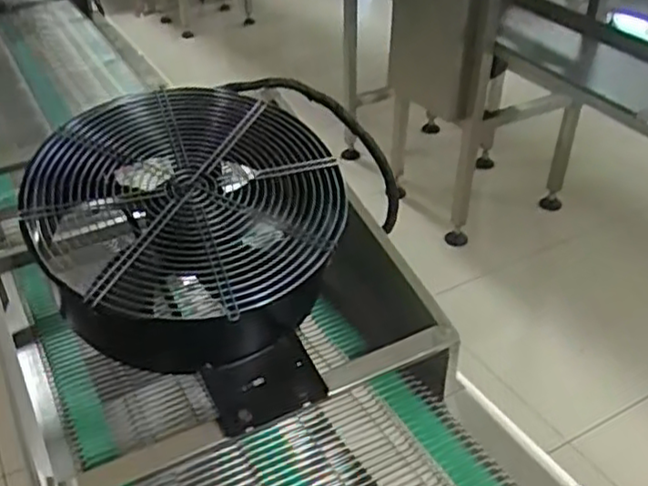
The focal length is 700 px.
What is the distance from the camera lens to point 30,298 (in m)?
1.06

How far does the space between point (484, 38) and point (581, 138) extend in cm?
61.1

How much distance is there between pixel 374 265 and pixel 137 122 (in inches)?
22.70

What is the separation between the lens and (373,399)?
805 millimetres

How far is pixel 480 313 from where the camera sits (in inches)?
79.15

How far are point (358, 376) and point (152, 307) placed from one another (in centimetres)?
23.1

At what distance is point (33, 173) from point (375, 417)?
462 millimetres

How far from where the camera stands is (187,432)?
0.69 meters

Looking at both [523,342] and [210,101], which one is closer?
[210,101]

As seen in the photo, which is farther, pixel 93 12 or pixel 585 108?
pixel 585 108

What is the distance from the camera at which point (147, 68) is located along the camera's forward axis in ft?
6.09

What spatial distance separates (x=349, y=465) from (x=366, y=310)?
0.55 meters

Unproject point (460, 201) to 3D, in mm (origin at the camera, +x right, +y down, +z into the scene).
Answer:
(473, -143, 2425)

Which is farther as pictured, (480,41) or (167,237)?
(480,41)

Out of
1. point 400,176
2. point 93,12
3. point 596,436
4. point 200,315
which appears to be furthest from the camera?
point 400,176

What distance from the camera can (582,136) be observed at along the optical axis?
2.48m

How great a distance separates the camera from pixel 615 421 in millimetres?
1848

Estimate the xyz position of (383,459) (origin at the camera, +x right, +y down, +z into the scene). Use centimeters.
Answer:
(6.9, 25.3, 81.7)

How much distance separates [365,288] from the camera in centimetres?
131.4

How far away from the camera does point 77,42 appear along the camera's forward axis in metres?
2.07

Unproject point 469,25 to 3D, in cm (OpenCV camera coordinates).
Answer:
(44.2, -66.4, 213.7)

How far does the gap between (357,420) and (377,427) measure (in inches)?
1.03

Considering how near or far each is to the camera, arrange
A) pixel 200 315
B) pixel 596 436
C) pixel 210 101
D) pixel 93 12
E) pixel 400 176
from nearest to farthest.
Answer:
pixel 200 315 < pixel 210 101 < pixel 596 436 < pixel 93 12 < pixel 400 176
